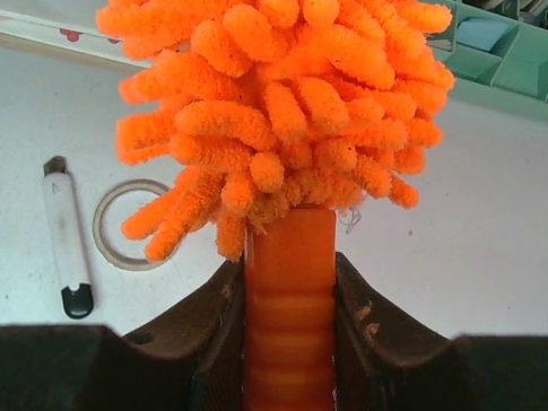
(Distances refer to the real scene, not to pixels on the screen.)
[INFO] point x=89, y=251 to point x=514, y=87 straight line: 544 millimetres.
[INFO] further back: point x=514, y=87 or point x=201, y=321: Point x=514, y=87.
[INFO] more distant: point x=433, y=103 or point x=61, y=45: Point x=61, y=45.
[INFO] 3D distance between point x=61, y=45 and point x=242, y=230: 331 millimetres.
